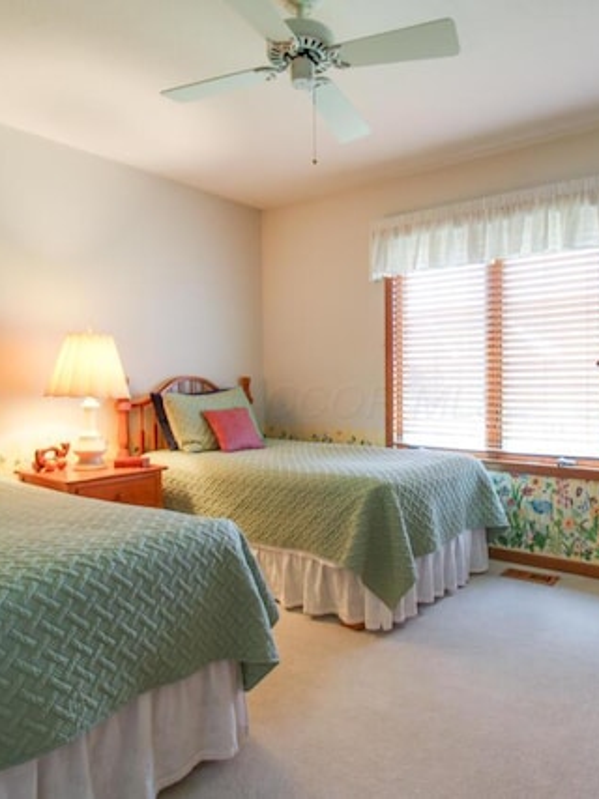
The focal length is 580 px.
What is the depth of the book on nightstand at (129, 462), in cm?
314.1
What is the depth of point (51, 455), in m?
3.145
